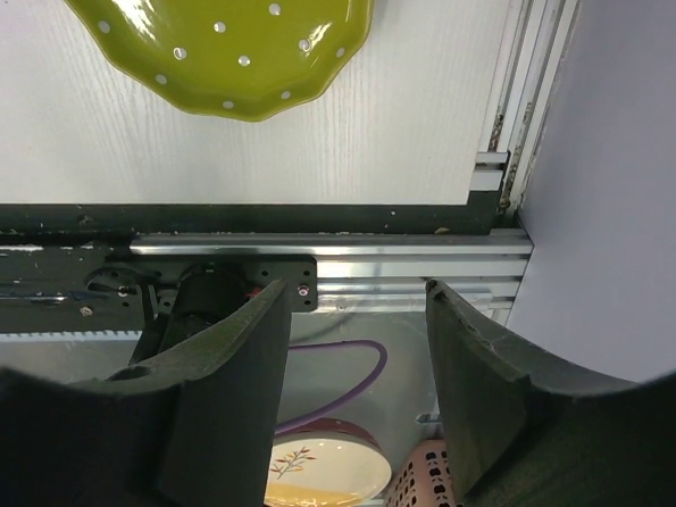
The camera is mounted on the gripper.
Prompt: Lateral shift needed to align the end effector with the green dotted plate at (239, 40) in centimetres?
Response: 8.2 cm left

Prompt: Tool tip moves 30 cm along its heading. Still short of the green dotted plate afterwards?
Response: nope

